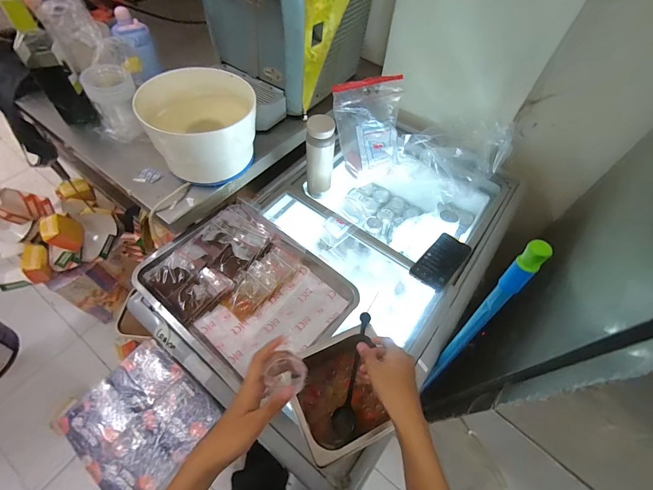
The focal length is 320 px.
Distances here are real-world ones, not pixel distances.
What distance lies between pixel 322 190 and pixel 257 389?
1.896ft

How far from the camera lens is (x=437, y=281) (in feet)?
2.293

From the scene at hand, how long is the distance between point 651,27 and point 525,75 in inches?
14.24

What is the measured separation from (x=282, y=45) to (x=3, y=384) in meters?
1.735

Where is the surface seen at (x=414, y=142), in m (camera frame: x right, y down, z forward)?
(0.243, -0.284, 0.874)

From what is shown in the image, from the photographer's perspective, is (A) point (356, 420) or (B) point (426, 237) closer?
(A) point (356, 420)

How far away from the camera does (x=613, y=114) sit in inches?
35.10

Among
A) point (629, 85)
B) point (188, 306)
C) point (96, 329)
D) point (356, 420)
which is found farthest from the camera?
point (96, 329)

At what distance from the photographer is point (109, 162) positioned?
0.748m

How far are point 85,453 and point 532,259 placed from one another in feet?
3.895

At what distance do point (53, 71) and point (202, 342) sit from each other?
662 mm

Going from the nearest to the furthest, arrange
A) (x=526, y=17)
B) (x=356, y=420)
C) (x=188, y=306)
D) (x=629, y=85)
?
(x=356, y=420) < (x=188, y=306) < (x=526, y=17) < (x=629, y=85)

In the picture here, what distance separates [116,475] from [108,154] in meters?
0.840

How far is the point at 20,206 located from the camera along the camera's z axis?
3.760 feet

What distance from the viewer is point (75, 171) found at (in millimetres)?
1217

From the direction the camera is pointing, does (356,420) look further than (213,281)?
No

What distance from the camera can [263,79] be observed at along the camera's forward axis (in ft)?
2.672

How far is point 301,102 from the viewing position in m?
0.810

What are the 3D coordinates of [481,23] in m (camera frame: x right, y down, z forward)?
(0.374, -0.535, 0.763)

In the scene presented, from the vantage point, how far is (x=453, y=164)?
0.899 m

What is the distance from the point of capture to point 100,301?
52.23 inches

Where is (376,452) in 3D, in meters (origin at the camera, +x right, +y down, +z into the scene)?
(0.085, 0.349, 0.533)

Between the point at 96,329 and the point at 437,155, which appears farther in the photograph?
the point at 96,329
